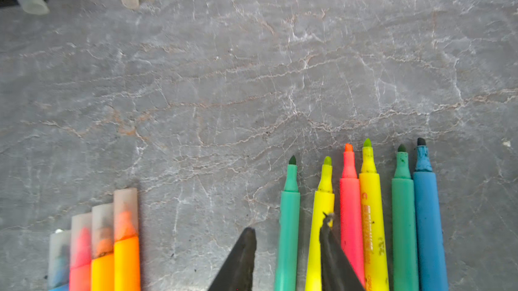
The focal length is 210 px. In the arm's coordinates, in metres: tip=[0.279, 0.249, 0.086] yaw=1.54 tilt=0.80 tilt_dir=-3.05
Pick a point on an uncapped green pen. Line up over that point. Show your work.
Uncapped green pen: at (287, 250)
Going straight down, the gripper lands at: (292, 224)
Offset right in the picture ~ -0.004 m
Offset up in the picture ~ -0.016 m
Picture right, in the arm's axes = (cos(yaw), sin(yaw)) = (cos(1.54), sin(1.54)) = (0.031, 1.000)
Picture up, in the arm's axes = (-sin(yaw), cos(yaw)) = (-1.000, 0.031)
Move = offset right * picture right + offset up * picture up = -0.004 * (0.031, 1.000) + (-0.016) * (-1.000, 0.031) = (0.016, -0.004) m
New position = tip + move = (0.279, 0.249) + (0.016, -0.004) = (0.295, 0.245) m
Length of the move = sqrt(0.016**2 + (-0.004)**2) = 0.016 m
Lined up before the move (within 0.02 m)? 0.016 < 0.02, so yes
